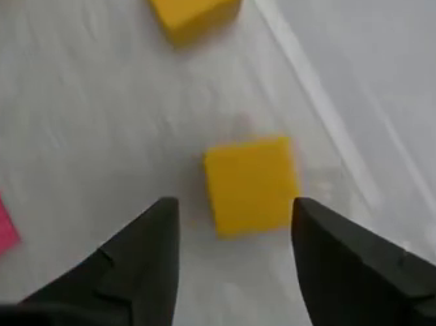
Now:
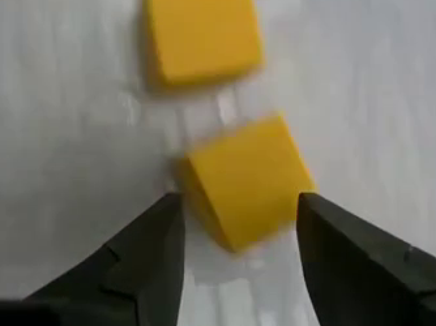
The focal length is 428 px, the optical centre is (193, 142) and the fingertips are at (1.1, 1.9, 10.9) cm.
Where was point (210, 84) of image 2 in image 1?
[209, 21]
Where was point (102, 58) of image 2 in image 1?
[127, 33]
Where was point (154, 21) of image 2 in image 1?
out of view
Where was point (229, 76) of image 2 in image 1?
[222, 16]
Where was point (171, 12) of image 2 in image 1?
out of view
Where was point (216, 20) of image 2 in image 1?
out of view
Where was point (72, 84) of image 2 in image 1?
[112, 64]
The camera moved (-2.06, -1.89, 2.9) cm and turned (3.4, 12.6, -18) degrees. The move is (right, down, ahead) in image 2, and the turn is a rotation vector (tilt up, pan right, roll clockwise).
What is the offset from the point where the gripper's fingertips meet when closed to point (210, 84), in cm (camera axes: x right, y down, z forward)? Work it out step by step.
Match in image 1: (209, 21)
Lens distortion: small
Without the rotation = (209, 21) rotated by (-3.4, -12.6, 18) degrees = (149, 43)
Parallax in x = 149 - 210 = -61 px
Pixels from centre = 149 - 193 = -44 px
Depth = (focal length × move right - pixels from centre × move ahead) / parallax = (428 × (-2.06) - (-44) × 2.9) / (-61) = (-881.68 - (-127.6)) / (-61) = -754.08 / (-61) = 12.4 cm
Right of the camera = (x - centre x) × depth / focal length = (210 - 193) × 12.4 / 428 = 0.5 cm
Down from the camera = (y - centre y) × depth / focal length = (84 - 142) × 12.4 / 428 = -1.7 cm
Offset = (right, down, depth) - fingertips = (0.5, -1.7, 12.4) - (1.1, 1.9, 10.9) = (-0.6, -3.6, 1.5) cm
Between the fingers? no
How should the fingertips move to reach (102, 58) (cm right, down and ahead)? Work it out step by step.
Match in image 1: (127, 33)
Lens distortion: small
Without the rotation = (127, 33) rotated by (-3.4, -12.6, 18) degrees = (64, 24)
Parallax in x = 64 - 102 = -38 px
Pixels from centre = 64 - 193 = -129 px
Depth = (focal length × move right - pixels from centre × move ahead) / parallax = (428 × (-2.06) - (-129) × 2.9) / (-38) = (-881.68 - (-374.1)) / (-38) = -507.58 / (-38) = 13.4 cm
Right of the camera = (x - centre x) × depth / focal length = (102 - 193) × 13.4 / 428 = -2.8 cm
Down from the camera = (y - centre y) × depth / focal length = (58 - 142) × 13.4 / 428 = -2.6 cm
Offset = (right, down, depth) - fingertips = (-2.8, -2.6, 13.4) - (1.1, 1.9, 10.9) = (-3.9, -4.5, 2.5) cm
Between the fingers? no
